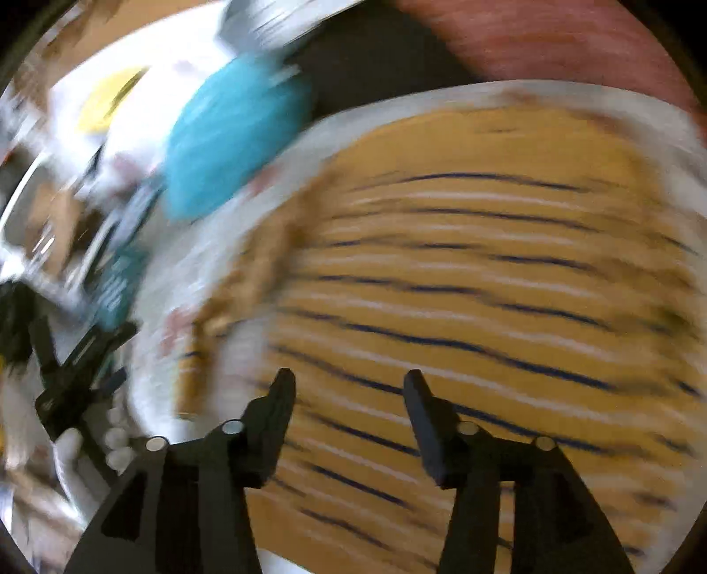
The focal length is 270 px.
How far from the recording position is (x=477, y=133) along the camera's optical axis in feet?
0.777

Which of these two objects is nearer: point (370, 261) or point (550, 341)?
point (550, 341)

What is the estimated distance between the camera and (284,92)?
0.386 m

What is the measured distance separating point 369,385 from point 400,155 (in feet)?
0.833

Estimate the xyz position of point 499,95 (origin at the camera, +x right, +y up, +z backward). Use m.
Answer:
(0.217, 0.303, -0.260)

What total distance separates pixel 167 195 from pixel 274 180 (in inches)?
11.14

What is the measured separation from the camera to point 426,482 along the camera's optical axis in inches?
6.25

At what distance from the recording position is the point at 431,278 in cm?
21.5

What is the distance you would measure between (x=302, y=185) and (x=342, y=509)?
0.416m

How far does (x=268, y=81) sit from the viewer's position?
355mm

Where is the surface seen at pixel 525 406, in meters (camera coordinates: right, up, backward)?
(0.109, -0.064, -0.135)

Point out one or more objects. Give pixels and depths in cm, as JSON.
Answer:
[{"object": "striped sweater", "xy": [486, 287], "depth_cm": 18.3}]

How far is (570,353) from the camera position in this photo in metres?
0.132

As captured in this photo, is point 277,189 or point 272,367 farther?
point 277,189

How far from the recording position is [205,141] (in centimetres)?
39.9

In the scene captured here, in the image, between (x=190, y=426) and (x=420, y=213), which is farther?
(x=190, y=426)

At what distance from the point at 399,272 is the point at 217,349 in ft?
0.847

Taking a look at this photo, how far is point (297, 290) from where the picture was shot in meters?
0.297
